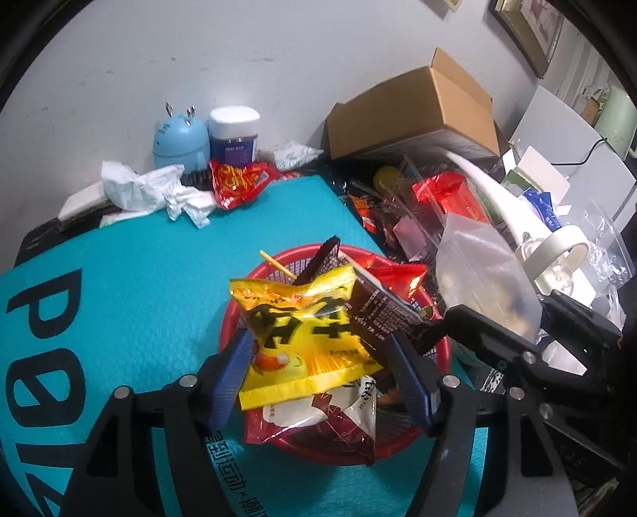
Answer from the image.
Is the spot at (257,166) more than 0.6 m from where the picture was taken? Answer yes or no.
No.
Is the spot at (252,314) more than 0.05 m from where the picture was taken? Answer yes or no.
Yes.
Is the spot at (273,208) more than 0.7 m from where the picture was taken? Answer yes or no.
No.
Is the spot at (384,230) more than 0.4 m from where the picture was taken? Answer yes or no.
No.
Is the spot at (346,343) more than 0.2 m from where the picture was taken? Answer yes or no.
No.
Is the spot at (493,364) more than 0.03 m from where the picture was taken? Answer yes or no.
Yes.
